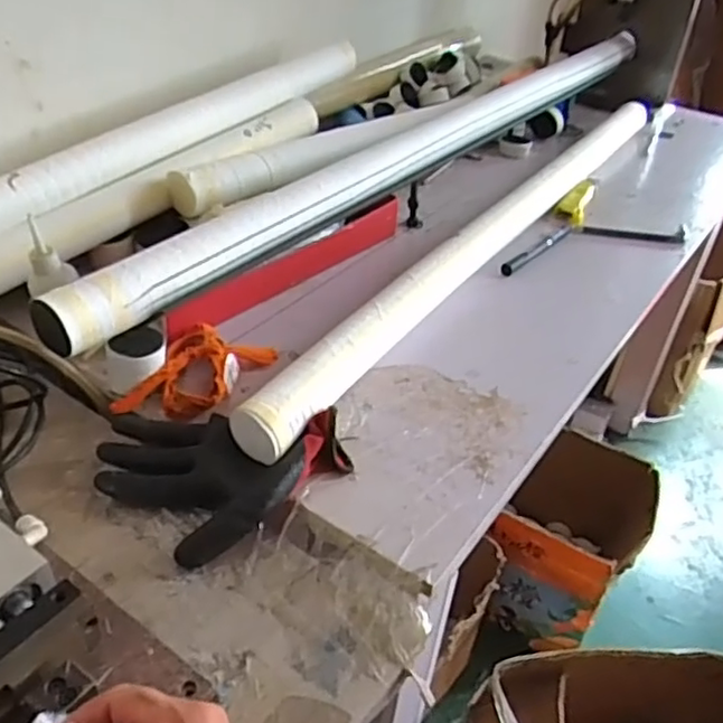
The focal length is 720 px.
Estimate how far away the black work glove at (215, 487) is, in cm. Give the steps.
Endpoints: (94, 477), (353, 469)
True size ≈ 20.2 cm
Apparent size = √((353 − 94)² + (477 − 469)²) = 259 px
Distance from the camera = focal length × true size ÷ apparent size = 720 × 20.2 ÷ 259 = 56.2 cm
